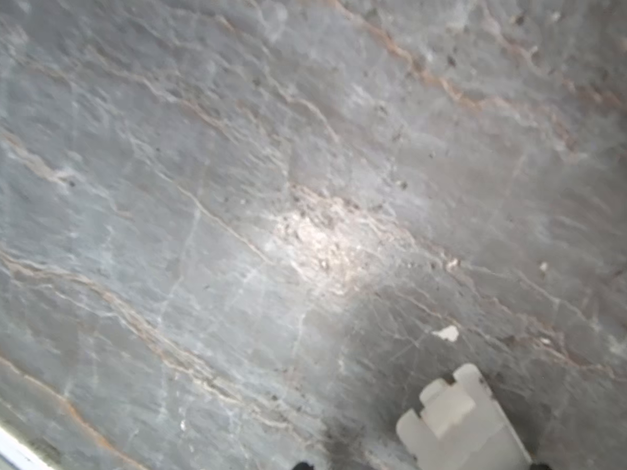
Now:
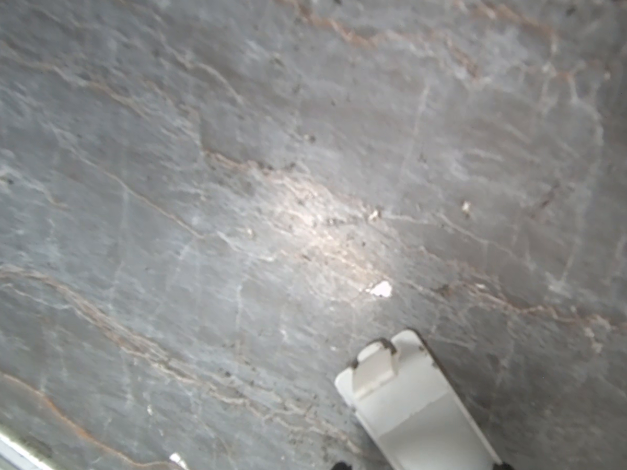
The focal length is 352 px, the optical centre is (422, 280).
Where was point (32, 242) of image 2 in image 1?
[84, 246]
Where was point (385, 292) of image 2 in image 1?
[452, 336]
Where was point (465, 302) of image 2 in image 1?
[528, 353]
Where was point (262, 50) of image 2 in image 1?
[367, 96]
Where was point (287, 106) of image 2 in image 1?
[384, 152]
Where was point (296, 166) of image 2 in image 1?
[382, 209]
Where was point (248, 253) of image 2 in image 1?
[318, 284]
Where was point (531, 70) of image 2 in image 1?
[626, 153]
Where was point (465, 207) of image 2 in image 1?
[543, 267]
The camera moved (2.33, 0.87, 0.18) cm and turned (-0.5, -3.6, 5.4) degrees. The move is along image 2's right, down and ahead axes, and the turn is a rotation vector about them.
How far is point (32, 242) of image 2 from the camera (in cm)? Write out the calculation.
Match in image 1: (84, 246)
Lens distortion: small
Without the rotation = (84, 246) rotated by (0.5, 3.6, -5.4) degrees = (122, 274)
Shift in x = 122 - 32 = 90 px
Pixels from centre = 122 - 422 = -300 px
Depth = (focal length * move right - pixels from centre * move ahead) / shift = (352 * 2.33 - (-300) * 0.18) / 90 = (820.16 - (-54)) / 90 = 874.16 / 90 = 9.7 cm
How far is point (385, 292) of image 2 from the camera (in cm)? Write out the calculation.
Match in image 1: (452, 336)
Lens distortion: small
Without the rotation = (452, 336) rotated by (0.5, 3.6, -5.4) degrees = (479, 329)
Shift in x = 479 - 385 = 94 px
Pixels from centre = 479 - 422 = 57 px
Depth = (focal length * move right - pixels from centre * move ahead) / shift = (352 * 2.33 - 57 * 0.18) / 94 = (820.16 - 10.26) / 94 = 809.9 / 94 = 8.6 cm
